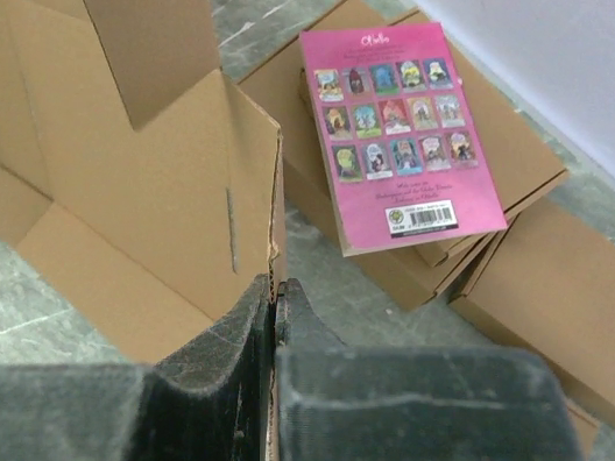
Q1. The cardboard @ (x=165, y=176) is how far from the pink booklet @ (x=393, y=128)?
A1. 7.6 in

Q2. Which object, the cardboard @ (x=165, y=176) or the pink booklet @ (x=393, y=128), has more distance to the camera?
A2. the pink booklet

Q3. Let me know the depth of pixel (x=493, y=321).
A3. 15.8 in

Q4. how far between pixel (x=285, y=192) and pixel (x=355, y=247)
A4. 5.2 in

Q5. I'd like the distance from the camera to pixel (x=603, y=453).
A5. 15.7 in

